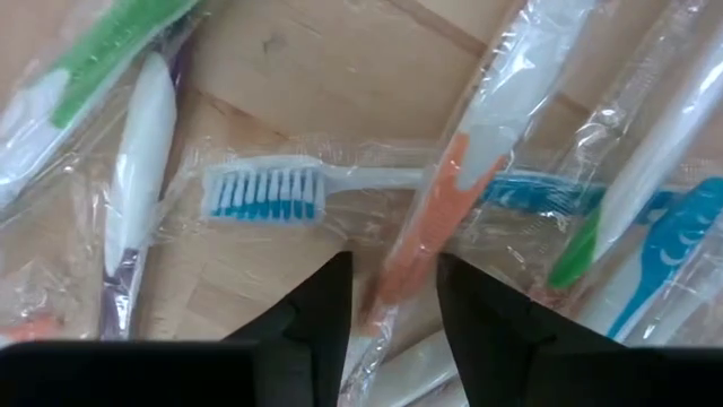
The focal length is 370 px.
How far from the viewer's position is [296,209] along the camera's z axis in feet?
0.291

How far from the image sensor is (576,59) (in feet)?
0.280

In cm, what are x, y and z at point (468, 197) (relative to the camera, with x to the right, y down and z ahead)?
(2.4, -0.2, 8.5)

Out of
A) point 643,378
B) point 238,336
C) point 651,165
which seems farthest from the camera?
point 651,165

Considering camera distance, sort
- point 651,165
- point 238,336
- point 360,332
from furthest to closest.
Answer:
point 360,332 > point 651,165 > point 238,336

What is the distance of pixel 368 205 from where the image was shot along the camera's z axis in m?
0.098

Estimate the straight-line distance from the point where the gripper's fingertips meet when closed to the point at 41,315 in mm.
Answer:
109

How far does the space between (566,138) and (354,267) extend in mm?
65

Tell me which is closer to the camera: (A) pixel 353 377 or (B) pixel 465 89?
(B) pixel 465 89

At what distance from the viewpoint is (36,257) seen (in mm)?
103

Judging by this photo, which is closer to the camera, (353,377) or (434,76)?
(434,76)

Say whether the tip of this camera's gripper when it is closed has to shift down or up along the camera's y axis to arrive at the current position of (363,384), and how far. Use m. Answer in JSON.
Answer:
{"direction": "down", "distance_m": 0.036}

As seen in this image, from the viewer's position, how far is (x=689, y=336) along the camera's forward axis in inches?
3.88

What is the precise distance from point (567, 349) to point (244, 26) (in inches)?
3.56

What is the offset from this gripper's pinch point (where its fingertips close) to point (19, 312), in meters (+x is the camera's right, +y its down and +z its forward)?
(-0.114, 0.014, 0.001)

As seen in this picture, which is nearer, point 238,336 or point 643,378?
point 643,378

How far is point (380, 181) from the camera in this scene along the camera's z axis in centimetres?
9.5

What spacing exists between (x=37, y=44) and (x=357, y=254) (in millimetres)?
92

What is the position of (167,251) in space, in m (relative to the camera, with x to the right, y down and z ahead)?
(-0.055, 0.013, 0.103)

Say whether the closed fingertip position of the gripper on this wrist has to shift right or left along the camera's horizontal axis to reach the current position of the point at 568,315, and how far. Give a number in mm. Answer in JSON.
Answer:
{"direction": "right", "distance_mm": 43}

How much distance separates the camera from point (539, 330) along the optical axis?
2.47 inches

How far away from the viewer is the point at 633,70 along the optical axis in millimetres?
86

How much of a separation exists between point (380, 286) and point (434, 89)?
53mm

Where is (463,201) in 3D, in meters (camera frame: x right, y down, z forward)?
(0.023, -0.001, 0.085)

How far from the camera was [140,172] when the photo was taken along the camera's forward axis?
0.090 metres

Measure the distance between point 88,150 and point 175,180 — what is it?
0.83 inches

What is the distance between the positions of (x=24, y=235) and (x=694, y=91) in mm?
171
